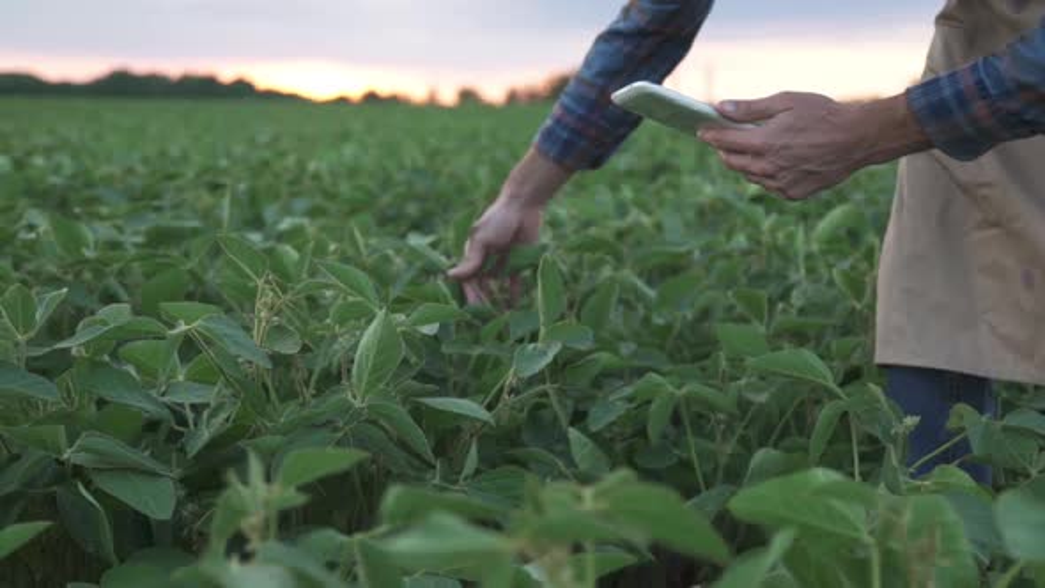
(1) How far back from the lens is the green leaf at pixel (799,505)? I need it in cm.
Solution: 122.5cm
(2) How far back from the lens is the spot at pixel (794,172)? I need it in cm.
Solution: 172.3cm
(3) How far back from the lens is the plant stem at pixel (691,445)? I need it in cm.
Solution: 181.5cm
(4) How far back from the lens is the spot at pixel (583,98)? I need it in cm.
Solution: 221.6cm
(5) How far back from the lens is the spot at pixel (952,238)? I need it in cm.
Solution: 197.6cm
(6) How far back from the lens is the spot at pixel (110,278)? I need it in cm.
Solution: 211.3cm
